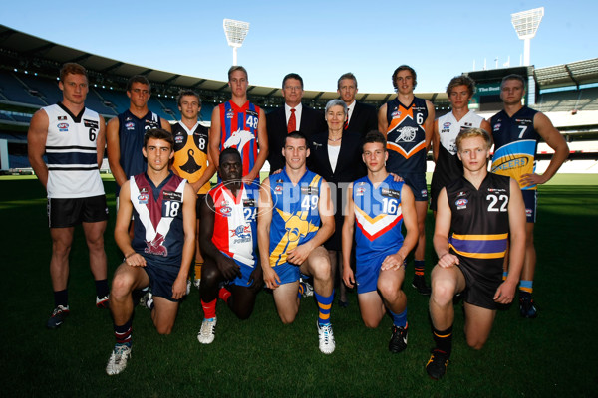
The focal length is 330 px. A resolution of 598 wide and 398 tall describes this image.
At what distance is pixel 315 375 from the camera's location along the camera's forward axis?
2.40 metres

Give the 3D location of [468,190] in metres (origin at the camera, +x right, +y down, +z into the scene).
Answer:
(1.44, -0.07, 2.79)

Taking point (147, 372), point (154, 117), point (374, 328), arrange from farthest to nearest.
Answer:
point (154, 117), point (374, 328), point (147, 372)

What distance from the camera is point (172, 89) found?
40469mm

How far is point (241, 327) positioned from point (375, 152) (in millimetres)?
2114

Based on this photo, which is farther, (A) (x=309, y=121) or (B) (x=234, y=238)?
(A) (x=309, y=121)

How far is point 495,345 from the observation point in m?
2.79

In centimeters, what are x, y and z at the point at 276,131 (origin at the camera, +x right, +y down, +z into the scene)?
(-29, -88, 430)

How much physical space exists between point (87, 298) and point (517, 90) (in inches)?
215

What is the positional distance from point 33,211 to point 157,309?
9.18m

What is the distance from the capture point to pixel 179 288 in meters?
2.85

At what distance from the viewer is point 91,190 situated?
3453 millimetres

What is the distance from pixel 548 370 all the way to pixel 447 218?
4.28 ft

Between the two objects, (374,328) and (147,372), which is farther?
(374,328)

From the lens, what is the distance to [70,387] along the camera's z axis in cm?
226

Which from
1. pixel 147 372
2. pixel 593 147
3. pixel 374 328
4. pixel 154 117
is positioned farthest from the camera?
pixel 593 147

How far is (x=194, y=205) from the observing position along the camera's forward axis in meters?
3.04

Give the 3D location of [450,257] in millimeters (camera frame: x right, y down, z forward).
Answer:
(1194, 458, 2584)

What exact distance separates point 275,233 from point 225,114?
1772mm

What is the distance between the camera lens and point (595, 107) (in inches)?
1638

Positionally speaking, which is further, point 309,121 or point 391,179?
point 309,121

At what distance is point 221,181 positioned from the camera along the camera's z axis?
3.49 metres

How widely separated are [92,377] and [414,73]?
447 centimetres
